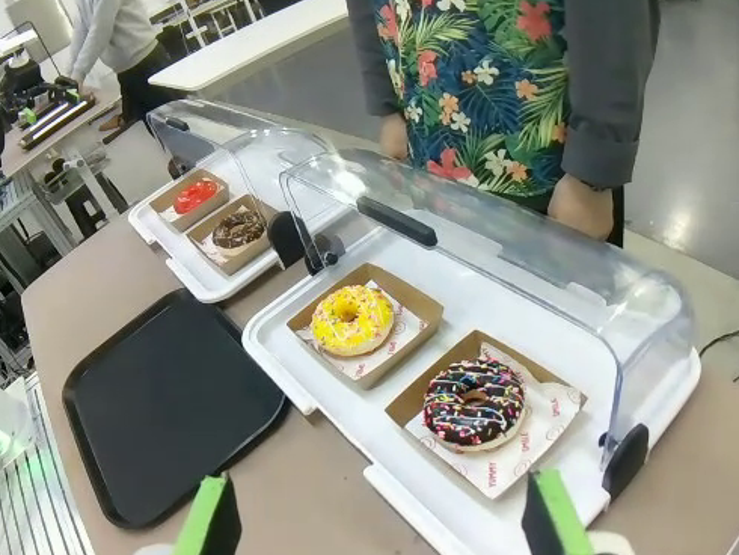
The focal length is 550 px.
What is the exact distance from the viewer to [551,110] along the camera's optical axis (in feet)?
1.93

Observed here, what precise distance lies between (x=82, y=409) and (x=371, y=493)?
455mm

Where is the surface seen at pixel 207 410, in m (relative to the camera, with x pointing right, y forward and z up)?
(-0.192, 0.609, -0.156)

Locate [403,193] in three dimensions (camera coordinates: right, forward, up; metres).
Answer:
(0.032, 0.511, 0.080)

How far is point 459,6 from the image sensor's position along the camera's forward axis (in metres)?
0.56

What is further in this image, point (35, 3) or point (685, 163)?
point (35, 3)

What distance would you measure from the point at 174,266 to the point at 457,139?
47.4cm

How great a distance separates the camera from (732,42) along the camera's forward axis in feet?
9.25

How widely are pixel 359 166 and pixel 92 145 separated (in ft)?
5.94

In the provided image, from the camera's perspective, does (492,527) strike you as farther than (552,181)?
No

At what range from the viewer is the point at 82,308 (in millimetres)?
868

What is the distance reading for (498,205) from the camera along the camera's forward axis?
18.02 inches

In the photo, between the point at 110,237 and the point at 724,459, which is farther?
the point at 110,237

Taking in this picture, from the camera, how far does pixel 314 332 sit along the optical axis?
1.992ft

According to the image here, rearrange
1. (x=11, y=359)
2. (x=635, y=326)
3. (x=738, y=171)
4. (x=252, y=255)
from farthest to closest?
(x=11, y=359), (x=738, y=171), (x=252, y=255), (x=635, y=326)

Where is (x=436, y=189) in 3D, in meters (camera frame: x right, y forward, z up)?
(0.064, 0.510, 0.084)

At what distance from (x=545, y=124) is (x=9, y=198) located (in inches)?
86.34

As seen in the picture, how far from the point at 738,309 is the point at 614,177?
4.033 feet

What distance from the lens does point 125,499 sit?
0.54m

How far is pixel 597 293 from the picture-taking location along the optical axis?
0.34 metres

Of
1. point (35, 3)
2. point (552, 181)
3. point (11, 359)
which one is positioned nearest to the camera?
point (552, 181)

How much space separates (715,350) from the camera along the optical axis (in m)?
1.33

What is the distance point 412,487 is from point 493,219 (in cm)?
24.5
